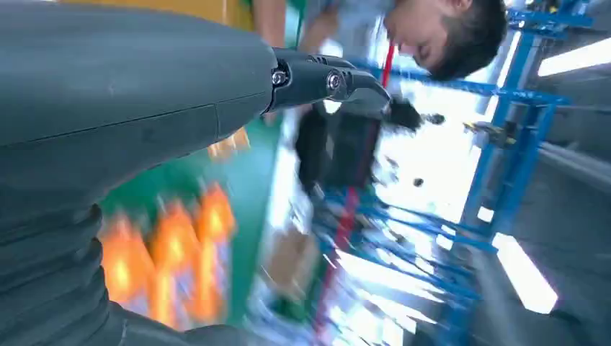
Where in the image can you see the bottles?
[166, 259]

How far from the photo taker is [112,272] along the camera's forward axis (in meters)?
0.366

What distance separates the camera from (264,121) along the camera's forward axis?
751 millimetres
